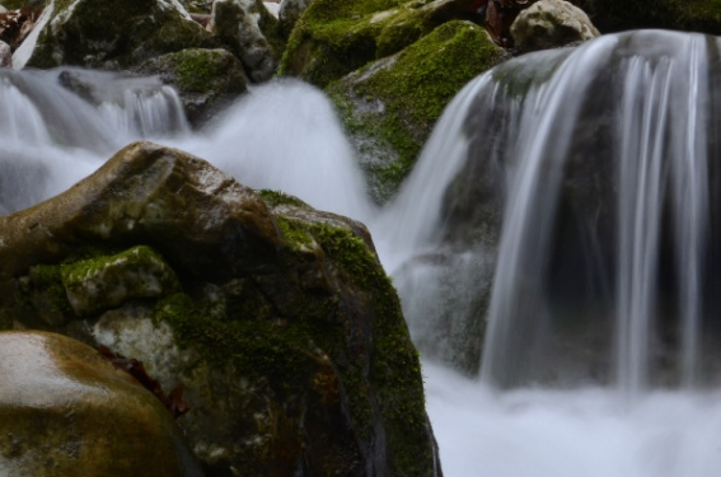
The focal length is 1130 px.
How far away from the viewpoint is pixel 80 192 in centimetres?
291

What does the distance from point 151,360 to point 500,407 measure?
2.39 meters

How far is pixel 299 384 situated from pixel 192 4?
977 centimetres

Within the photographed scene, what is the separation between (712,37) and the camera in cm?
569

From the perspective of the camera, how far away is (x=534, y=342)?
5091 mm

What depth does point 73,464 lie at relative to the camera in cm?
233

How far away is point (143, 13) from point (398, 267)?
12.1ft

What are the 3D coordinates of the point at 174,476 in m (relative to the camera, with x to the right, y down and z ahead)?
(-0.40, 0.52, 2.46)

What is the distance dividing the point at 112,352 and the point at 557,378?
2.65 meters

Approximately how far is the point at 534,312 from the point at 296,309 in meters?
2.49

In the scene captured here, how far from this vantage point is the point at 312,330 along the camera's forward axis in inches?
114

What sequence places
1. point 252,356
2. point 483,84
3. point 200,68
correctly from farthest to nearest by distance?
point 200,68 > point 483,84 > point 252,356

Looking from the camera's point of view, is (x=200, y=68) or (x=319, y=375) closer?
(x=319, y=375)

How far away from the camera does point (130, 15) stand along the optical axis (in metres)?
8.30

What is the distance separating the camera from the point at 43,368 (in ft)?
8.06

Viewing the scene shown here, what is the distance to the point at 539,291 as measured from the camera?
5.21 meters

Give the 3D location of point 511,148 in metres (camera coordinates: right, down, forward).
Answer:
(0.77, -0.46, 5.72)

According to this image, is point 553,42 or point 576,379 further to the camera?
point 553,42

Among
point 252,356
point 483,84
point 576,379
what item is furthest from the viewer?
point 483,84

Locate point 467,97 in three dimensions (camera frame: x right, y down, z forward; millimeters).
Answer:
(580, -760, 6096)

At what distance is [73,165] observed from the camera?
654 cm

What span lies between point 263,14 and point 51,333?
22.0 ft

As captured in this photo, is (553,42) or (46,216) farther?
(553,42)
